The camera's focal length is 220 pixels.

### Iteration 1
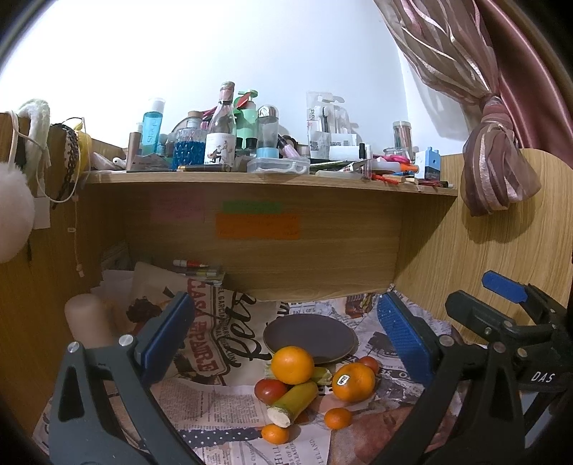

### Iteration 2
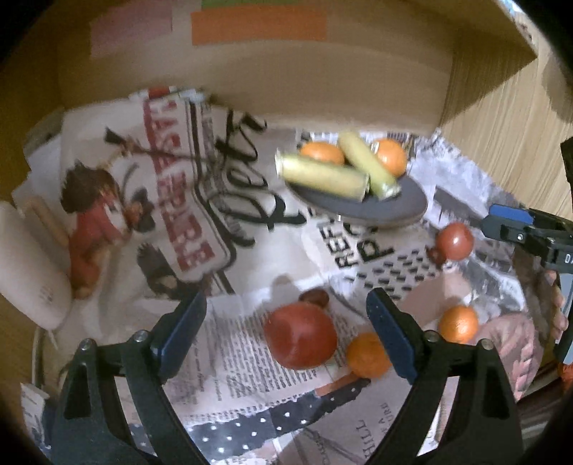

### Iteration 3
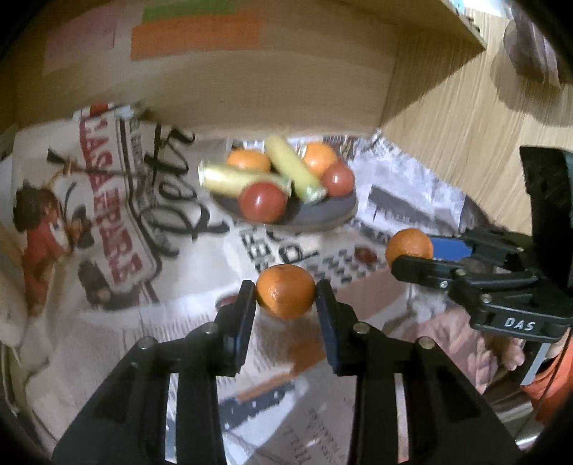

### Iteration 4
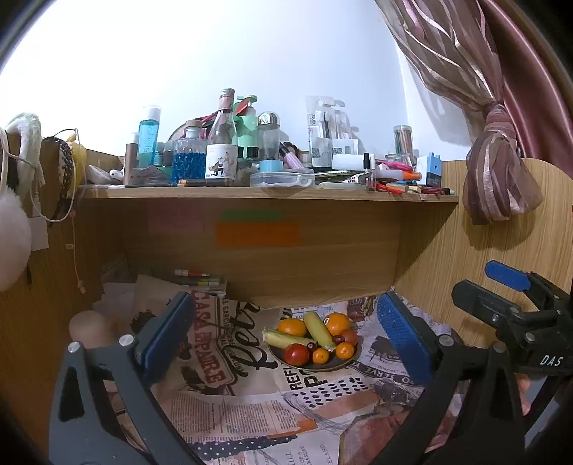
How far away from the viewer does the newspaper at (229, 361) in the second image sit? 13.2 centimeters
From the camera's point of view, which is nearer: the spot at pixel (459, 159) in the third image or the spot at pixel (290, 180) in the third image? the spot at pixel (290, 180) in the third image
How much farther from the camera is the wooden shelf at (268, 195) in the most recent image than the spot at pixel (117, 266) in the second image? 12.2 centimeters
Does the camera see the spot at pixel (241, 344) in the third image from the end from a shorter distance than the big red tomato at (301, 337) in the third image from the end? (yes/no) no
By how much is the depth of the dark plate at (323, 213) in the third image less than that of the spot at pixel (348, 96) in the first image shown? 26.2 centimeters
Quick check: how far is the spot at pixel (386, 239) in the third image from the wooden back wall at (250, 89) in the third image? 31.8 centimeters
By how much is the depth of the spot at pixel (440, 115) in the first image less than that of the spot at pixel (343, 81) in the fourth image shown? 7.8 centimeters
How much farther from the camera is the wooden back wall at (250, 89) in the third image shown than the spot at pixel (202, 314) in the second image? 21.7 centimeters
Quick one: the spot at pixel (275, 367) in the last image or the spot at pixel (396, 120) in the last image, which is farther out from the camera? the spot at pixel (396, 120) in the last image
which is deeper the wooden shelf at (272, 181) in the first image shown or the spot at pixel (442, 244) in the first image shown the spot at pixel (442, 244) in the first image shown
